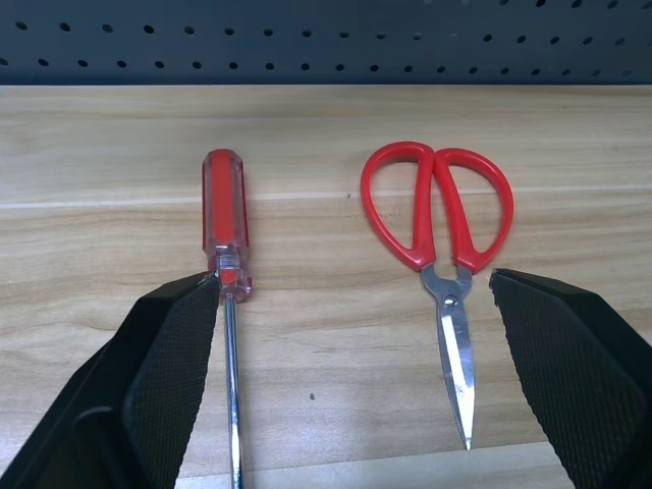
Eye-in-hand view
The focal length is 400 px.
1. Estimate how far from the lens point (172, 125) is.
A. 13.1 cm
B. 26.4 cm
B. 26.4 cm
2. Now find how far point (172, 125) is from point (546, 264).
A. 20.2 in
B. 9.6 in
B. 9.6 in
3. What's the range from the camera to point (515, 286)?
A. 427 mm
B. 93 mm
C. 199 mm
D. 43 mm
B. 93 mm
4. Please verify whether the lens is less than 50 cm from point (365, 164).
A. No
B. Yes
B. Yes
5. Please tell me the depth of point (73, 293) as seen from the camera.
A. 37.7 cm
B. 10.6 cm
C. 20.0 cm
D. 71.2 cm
C. 20.0 cm
